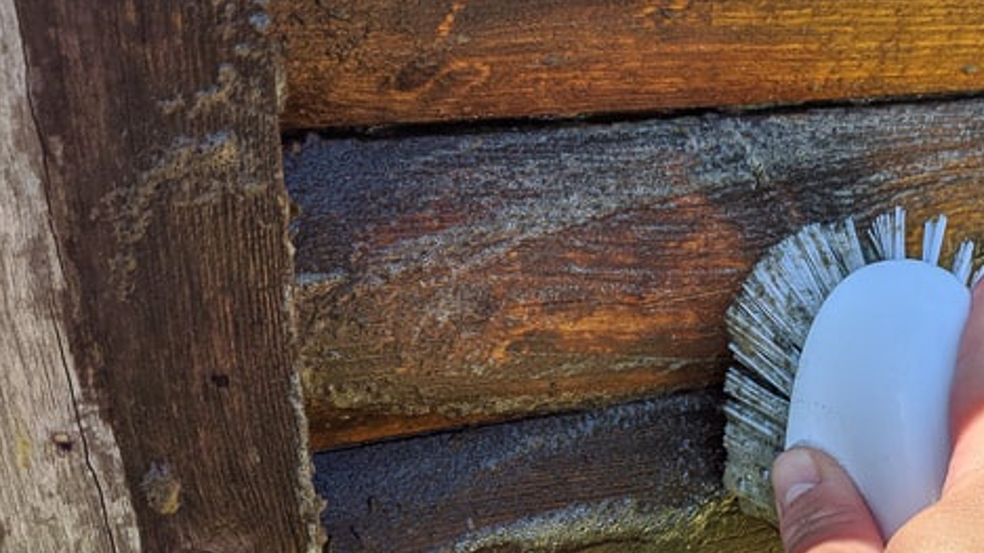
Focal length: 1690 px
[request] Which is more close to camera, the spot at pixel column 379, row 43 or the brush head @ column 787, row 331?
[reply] the spot at pixel column 379, row 43
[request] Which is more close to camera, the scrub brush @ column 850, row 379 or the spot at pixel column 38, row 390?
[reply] the spot at pixel column 38, row 390
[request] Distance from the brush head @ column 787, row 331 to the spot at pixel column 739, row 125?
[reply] 5.3 centimetres
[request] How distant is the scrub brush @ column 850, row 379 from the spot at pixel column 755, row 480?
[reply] 3.9 centimetres
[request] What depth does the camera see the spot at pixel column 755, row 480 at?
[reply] 43.2 centimetres
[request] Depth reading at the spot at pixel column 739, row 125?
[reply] 41.9 centimetres
